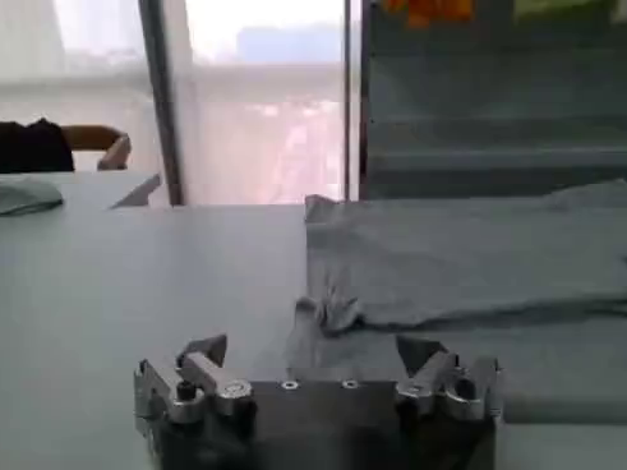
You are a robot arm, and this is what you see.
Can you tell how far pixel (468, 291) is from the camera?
322 millimetres.

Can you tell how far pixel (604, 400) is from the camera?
221 millimetres.

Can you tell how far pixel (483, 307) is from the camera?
300 millimetres.

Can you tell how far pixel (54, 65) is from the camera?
1578 millimetres.

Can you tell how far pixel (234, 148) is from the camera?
1648 millimetres.

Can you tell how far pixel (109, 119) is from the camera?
1646 millimetres.

